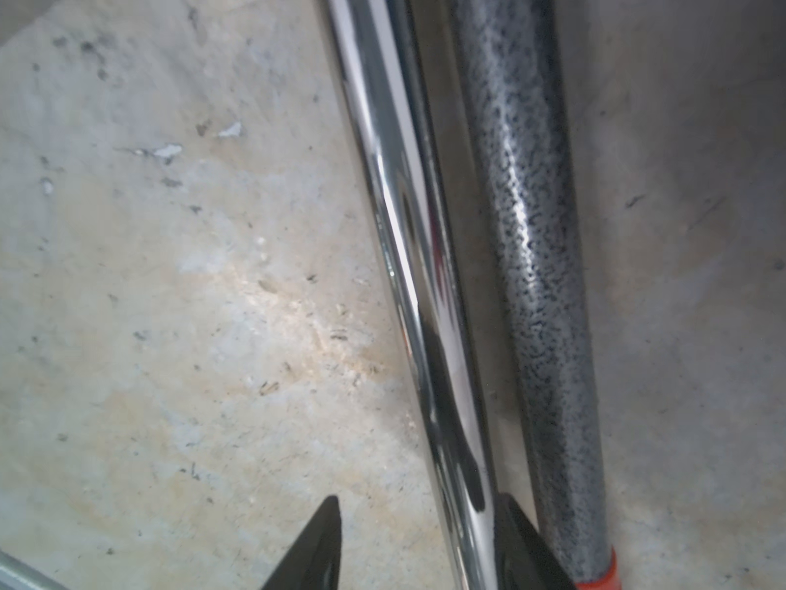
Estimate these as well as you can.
lateral gap from the gripper to the speckled grey shaft located at x=503, y=31 (millimeters):
right: 16
required vertical TCP shift to the speckled grey shaft located at x=503, y=31, wrist frame (millimeters):
up: 105
approach-axis distance from fingertips to the speckled grey shaft located at x=503, y=31 (millimeters):
19
